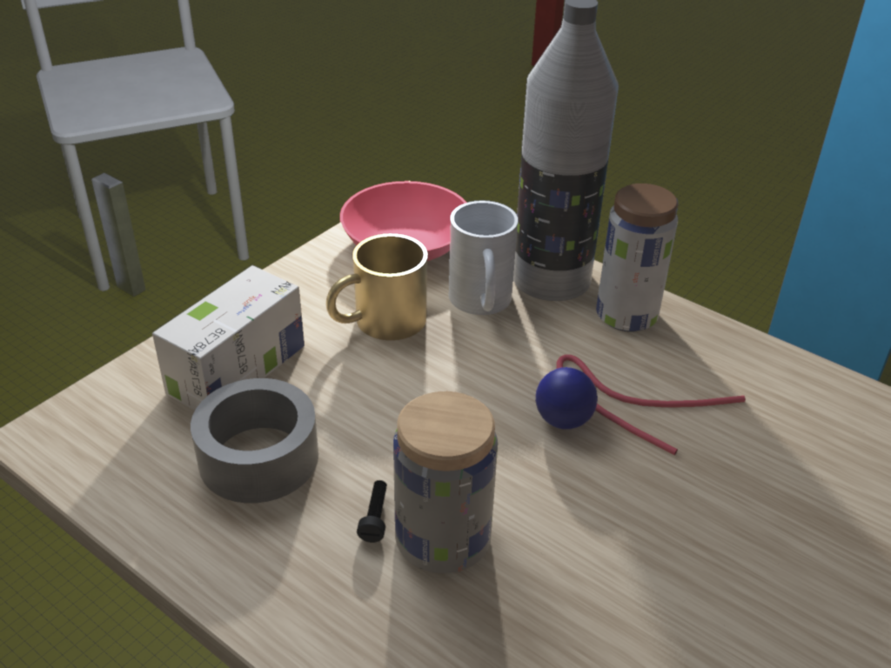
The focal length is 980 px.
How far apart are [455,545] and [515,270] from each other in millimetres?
404

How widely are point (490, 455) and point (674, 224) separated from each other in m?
0.356

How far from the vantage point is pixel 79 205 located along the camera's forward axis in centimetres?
243.2

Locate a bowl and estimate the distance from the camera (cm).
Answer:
[403,214], 116.6 cm

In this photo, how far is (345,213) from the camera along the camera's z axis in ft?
3.666

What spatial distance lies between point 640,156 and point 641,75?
0.643 metres

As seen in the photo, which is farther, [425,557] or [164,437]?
[164,437]

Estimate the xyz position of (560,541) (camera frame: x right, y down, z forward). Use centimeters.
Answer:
(9.5, 17.1, 80.2)

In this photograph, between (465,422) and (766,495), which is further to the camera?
(766,495)

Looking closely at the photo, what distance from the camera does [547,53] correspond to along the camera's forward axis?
92.1 centimetres

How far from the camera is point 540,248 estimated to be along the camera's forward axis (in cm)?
102.0

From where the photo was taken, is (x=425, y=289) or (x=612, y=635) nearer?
(x=612, y=635)

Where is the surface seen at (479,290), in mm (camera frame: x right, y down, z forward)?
(36, -45, 1016)

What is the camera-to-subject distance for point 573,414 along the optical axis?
0.870m

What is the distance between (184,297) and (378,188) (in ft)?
5.084

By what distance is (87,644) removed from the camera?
69.63 inches

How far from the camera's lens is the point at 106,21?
13.237 ft

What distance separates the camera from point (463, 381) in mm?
953

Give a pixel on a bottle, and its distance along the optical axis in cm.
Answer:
(565, 159), 94.9 cm
